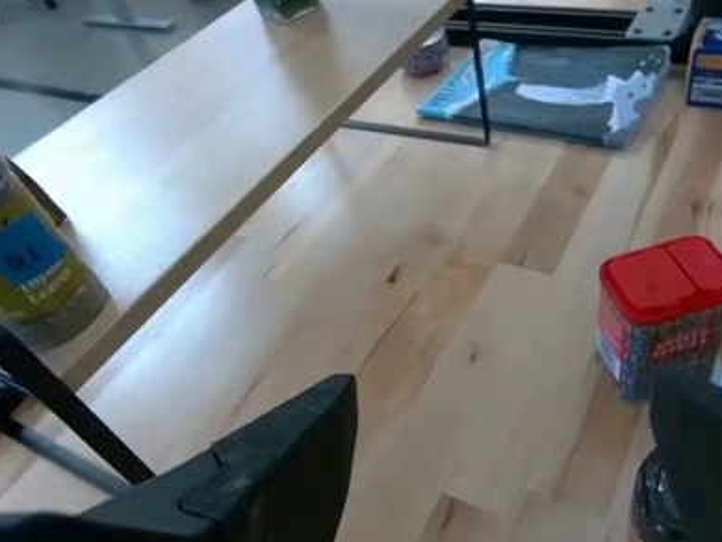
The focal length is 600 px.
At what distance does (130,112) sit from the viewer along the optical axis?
0.432 meters

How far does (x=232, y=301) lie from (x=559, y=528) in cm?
30.1

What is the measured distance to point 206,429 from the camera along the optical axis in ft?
1.341

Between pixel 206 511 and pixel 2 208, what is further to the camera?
pixel 2 208

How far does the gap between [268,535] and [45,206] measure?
1.022 ft

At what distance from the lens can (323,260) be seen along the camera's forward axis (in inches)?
19.74

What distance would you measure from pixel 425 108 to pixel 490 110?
6.9 centimetres

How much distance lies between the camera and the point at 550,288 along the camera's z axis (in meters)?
0.418

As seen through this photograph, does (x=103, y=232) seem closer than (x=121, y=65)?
Yes

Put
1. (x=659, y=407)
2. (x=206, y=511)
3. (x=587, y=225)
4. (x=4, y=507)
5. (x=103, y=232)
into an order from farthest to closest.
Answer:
(x=587, y=225), (x=4, y=507), (x=103, y=232), (x=659, y=407), (x=206, y=511)

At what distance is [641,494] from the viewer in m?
0.206

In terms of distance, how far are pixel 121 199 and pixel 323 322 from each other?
0.164 metres

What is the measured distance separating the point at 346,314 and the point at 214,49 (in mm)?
226

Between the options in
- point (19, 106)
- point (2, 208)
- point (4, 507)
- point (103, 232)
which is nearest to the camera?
point (2, 208)

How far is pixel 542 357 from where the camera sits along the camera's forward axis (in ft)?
1.245

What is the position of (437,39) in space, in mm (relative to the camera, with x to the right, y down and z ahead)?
(87, -260, 679)

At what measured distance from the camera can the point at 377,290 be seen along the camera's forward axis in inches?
18.20

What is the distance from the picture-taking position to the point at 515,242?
1.515ft

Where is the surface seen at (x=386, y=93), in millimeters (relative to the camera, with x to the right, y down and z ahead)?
(31, -198, 681)

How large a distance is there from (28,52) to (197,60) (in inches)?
146.30

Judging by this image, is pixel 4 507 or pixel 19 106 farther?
pixel 19 106

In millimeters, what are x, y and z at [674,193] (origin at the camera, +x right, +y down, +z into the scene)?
(251, -62, 454)

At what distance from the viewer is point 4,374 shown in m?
0.251
